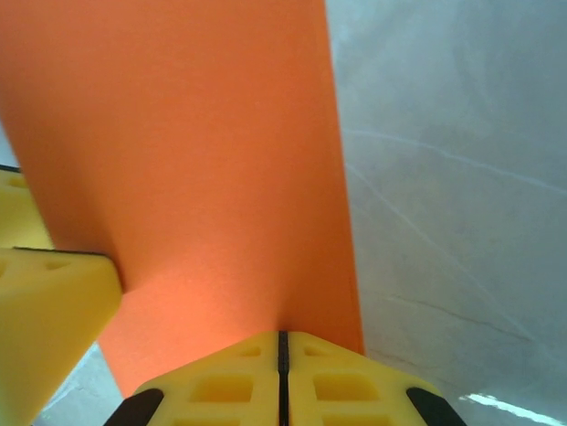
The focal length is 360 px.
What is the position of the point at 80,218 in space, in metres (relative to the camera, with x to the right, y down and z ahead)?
(-0.055, 0.001, 0.096)

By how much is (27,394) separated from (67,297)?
20mm

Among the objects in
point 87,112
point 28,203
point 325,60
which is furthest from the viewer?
point 28,203

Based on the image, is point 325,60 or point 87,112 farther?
point 87,112

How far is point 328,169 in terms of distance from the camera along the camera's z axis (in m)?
0.070

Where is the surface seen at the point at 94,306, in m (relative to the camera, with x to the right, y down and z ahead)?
(-0.047, 0.023, 0.087)

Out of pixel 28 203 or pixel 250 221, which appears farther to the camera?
pixel 28 203

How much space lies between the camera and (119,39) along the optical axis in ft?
0.243

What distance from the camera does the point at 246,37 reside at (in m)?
0.065

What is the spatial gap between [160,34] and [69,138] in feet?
0.119

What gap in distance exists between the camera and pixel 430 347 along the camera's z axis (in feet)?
0.244

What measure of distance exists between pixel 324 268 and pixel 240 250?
0.80 inches

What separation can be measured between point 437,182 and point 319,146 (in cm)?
2.2

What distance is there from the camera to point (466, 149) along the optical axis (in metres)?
0.057

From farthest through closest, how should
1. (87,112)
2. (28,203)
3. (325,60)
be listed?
(28,203), (87,112), (325,60)

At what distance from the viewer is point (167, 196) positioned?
0.086 meters

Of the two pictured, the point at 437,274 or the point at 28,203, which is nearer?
the point at 437,274

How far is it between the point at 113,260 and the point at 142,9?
62 millimetres

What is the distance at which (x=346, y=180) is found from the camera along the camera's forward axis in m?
0.070

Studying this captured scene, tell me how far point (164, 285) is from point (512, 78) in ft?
0.297

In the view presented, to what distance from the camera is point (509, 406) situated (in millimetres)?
70

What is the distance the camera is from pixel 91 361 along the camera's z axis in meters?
0.197

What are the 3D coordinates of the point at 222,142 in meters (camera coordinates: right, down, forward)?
(-0.013, -0.015, 0.075)
